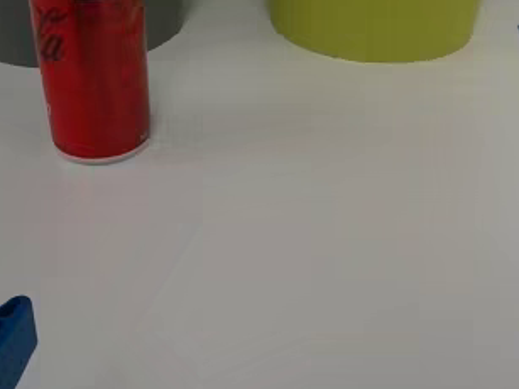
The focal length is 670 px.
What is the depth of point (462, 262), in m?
0.28
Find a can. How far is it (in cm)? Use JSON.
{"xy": [85, 10], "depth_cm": 29.8}
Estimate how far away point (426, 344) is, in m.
0.24
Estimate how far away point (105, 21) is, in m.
0.30
